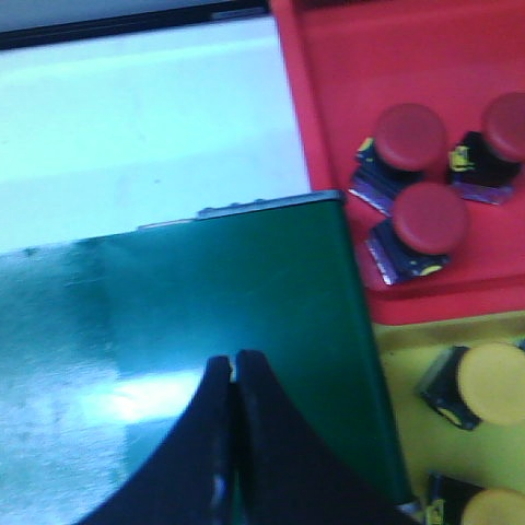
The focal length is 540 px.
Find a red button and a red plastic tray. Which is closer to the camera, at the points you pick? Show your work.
Red button: at (429, 213), depth: about 27.0 cm
Red plastic tray: at (359, 57), depth: about 38.5 cm
Compare the depths: 27.0 < 38.5
Answer: red button
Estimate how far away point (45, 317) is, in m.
0.271
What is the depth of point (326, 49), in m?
0.387
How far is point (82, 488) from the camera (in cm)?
25.0
